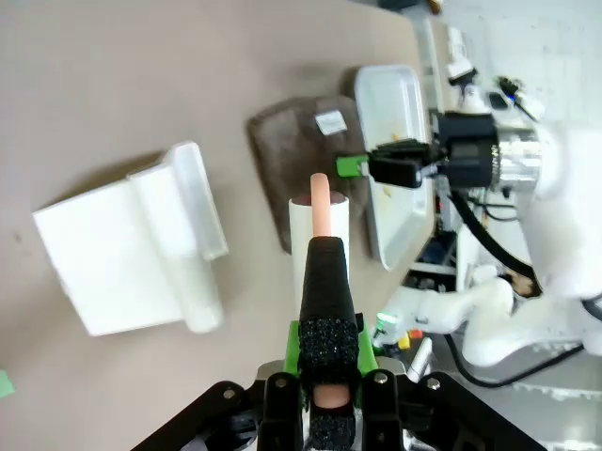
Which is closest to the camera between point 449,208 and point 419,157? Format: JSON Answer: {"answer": "point 419,157"}
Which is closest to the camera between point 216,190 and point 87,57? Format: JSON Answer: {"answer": "point 87,57"}
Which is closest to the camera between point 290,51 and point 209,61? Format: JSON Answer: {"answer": "point 209,61"}
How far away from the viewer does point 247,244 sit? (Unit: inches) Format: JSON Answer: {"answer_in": 14.0}
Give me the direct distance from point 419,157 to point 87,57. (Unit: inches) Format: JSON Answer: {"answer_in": 12.6}
